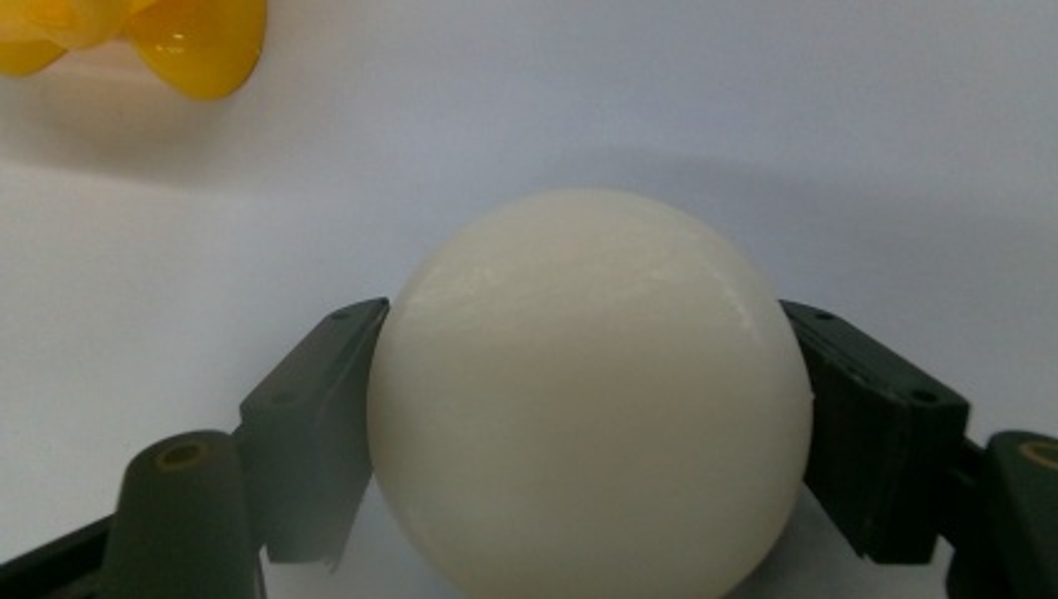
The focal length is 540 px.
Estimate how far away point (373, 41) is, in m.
0.132
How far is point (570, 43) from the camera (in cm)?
12.3
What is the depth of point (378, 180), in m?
0.126
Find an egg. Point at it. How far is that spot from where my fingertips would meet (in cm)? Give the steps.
Where the fingertips would meet: at (571, 330), depth: about 11.2 cm
Egg: at (590, 395), depth: about 6.5 cm
Ahead = object depth - fingertip depth = 6.5 - 11.2 = -4.7 cm
Right of the fingertips: about -0.1 cm
Down from the fingertips: about 0.5 cm
Total distance = sqrt(ahead^2 + right^2 + down^2) = sqrt((-4.7)^2 + (-0.1)^2 + 0.5^2) = 4.7 cm
